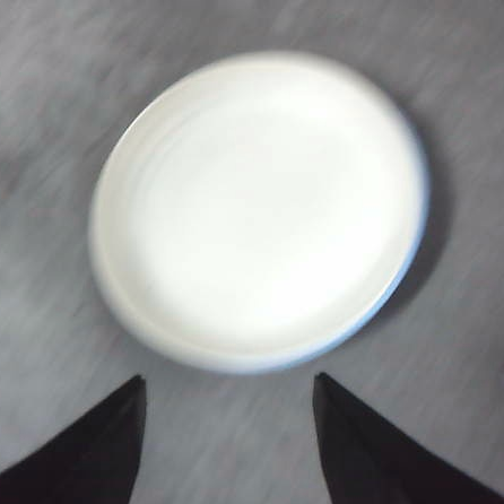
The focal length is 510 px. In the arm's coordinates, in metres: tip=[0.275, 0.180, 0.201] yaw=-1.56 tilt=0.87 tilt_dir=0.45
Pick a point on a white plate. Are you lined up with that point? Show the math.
White plate: pixel (257, 217)
Going straight down, the gripper lands at: (374, 442)
Offset right in the image ≈ -0.056 m
Offset up in the image ≈ 0.136 m
Image right, in the arm's axes = (cos(yaw), sin(yaw)) = (cos(-1.56), sin(-1.56)) = (0.011, -1.000)
Image up, in the arm's axes = (-sin(yaw), cos(yaw)) = (1.000, 0.011)
Move = offset right · image right + offset up · image up = -0.056 · (0.011, -1.000) + 0.136 · (1.000, 0.011) = (0.135, 0.057) m
New position = tip + move = (0.275, 0.180) + (0.135, 0.057) = (0.410, 0.237) m
Length of the move = √(0.135² + 0.057²) = 0.147 m
Lined up (within 0.02 m)? 0.147 ≥ 0.02, so no
